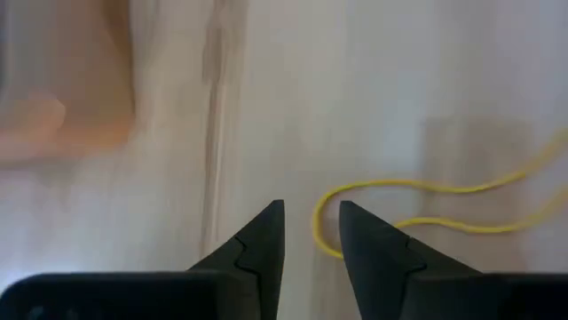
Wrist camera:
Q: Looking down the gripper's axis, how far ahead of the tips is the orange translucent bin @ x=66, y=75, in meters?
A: about 0.022 m
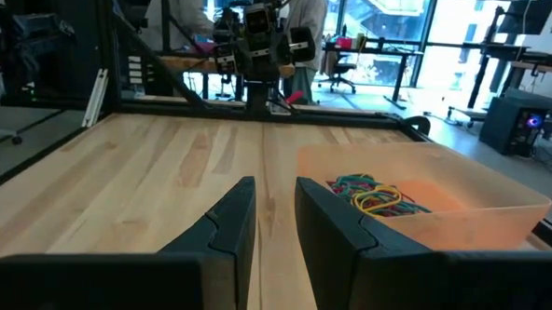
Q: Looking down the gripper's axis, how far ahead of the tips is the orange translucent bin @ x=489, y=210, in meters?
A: about 0.171 m
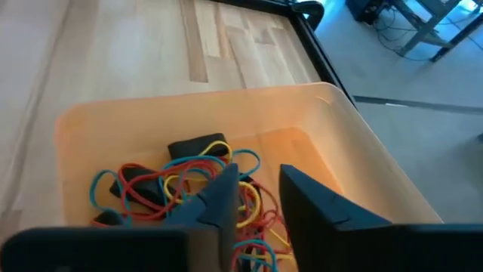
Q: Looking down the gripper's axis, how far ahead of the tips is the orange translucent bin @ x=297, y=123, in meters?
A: about 0.187 m
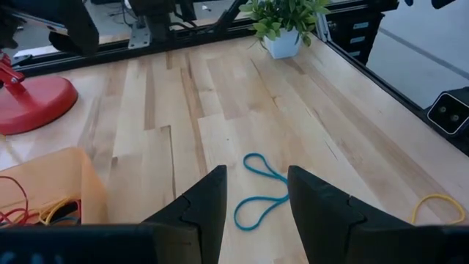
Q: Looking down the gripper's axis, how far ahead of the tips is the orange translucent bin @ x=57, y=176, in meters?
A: about 0.141 m
